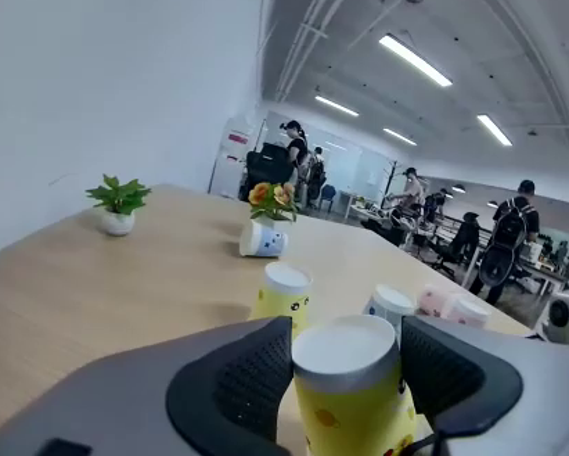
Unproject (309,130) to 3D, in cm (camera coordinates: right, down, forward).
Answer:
(56.0, -253.5, 511.9)

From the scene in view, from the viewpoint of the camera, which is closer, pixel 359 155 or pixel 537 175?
pixel 537 175

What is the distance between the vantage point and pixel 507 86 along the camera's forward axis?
1.748 m

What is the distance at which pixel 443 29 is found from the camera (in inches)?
64.30

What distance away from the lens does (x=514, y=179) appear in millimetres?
2679

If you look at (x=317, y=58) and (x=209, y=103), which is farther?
(x=317, y=58)

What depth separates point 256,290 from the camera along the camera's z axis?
0.331 meters

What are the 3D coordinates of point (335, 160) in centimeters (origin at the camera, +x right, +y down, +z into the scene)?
(129.0, -179.7, 518.1)

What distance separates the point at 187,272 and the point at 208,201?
480mm

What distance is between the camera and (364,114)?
485.1 centimetres

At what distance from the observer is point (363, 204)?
2179mm

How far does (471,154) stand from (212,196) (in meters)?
5.811

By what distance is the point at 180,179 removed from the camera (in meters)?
1.250

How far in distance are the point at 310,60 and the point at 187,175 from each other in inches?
168.68

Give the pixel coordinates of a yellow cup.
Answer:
(350, 413)

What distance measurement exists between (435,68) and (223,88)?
8.825ft

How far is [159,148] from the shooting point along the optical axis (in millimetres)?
838
